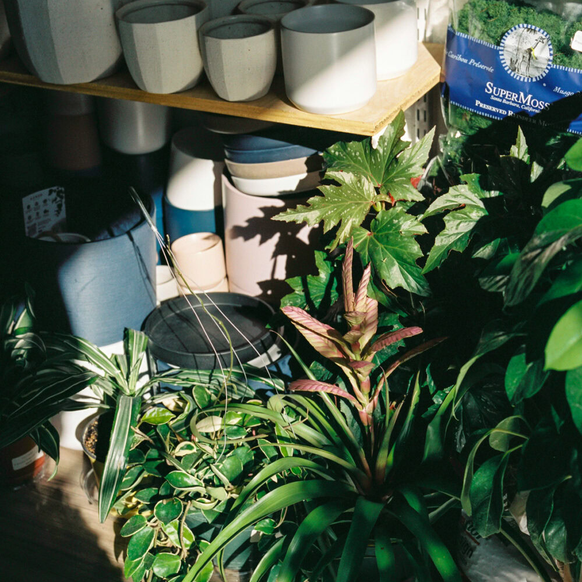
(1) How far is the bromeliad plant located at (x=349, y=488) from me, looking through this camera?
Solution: Around 5.1 ft
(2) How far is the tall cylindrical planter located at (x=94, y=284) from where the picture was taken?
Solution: Around 5.7 ft
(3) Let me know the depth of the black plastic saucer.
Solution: Around 5.8 ft
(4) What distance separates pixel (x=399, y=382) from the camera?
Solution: Around 5.2 ft
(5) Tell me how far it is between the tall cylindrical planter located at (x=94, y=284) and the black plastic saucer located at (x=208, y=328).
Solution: Around 0.6 ft
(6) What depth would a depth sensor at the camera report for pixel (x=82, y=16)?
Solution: Around 5.0 ft
